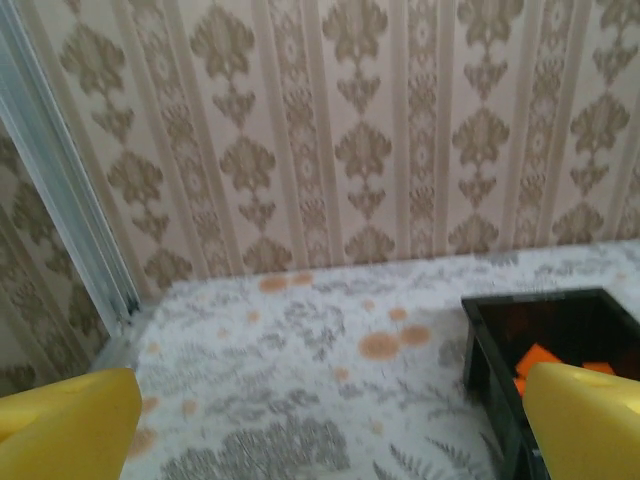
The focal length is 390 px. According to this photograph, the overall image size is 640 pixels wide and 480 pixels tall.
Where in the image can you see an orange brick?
(540, 359)

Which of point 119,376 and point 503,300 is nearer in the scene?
point 119,376

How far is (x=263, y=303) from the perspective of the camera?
1.613ft

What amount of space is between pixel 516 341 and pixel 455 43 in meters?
0.313

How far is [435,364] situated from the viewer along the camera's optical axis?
37.6 cm

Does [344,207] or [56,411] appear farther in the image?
[344,207]

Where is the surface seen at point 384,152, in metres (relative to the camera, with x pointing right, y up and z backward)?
(0.074, 0.107, -0.473)

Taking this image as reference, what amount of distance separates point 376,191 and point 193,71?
25.4cm

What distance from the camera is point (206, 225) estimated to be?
1.689 feet

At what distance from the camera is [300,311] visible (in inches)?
18.48

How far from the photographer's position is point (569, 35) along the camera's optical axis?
415 millimetres

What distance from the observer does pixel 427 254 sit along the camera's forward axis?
1.772 feet

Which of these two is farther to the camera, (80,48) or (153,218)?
(153,218)

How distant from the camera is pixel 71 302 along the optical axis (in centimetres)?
47.5

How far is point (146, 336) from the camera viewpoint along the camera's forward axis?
46.0 cm

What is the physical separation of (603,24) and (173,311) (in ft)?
1.941

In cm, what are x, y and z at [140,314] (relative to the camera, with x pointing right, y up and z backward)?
(-25.0, -10.1, -53.0)

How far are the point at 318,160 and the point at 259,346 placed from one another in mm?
229

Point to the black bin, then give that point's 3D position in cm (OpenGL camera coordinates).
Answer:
(482, 345), at (11.8, -7.8, -28.7)
